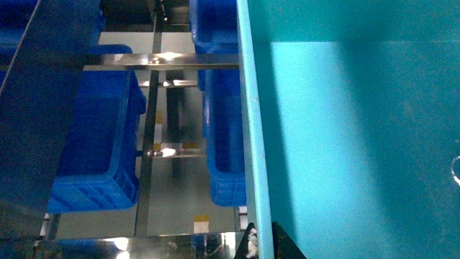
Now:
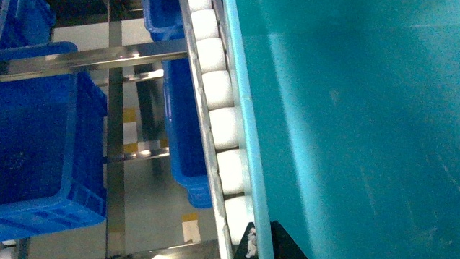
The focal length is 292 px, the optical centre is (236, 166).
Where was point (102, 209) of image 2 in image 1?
[133, 195]
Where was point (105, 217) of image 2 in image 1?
[135, 202]
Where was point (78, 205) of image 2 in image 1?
[117, 187]
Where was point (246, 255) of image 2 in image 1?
on the gripper
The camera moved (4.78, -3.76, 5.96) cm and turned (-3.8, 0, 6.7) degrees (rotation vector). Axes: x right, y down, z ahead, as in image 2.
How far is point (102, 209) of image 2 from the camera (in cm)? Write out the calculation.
Same point in image 1: (133, 195)
Lens distortion: small
Corrected for the turn = (133, 195) rotated by (3.8, 0, -6.7) degrees = (137, 187)
Disparity in x = 137 - 102 = 35 px
Pixels from centre = 137 - 236 = -99 px
Depth = (focal length · move right - pixels from centre · move ahead) / disparity = (292 · 4.78 - (-99) · 5.96) / 35 = (1395.76 - (-590.04)) / 35 = 1985.8 / 35 = 56.7 cm
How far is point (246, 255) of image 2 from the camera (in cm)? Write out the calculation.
Same point in image 1: it moves with the camera, so can't triangulate
Depth by eye ≈ 7.7 cm
